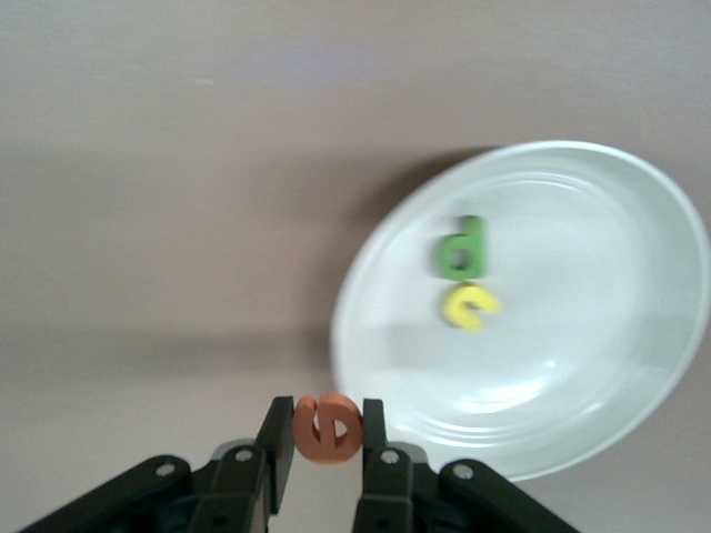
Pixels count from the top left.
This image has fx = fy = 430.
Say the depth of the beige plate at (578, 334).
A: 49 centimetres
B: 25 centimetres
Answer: B: 25 centimetres
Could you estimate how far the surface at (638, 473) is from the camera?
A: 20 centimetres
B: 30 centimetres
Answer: B: 30 centimetres
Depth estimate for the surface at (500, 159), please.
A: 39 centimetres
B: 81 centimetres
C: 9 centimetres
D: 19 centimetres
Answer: D: 19 centimetres
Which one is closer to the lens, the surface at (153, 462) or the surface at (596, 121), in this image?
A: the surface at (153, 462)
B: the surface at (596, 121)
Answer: A: the surface at (153, 462)
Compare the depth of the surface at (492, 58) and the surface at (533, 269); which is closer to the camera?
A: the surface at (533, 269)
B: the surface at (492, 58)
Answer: B: the surface at (492, 58)
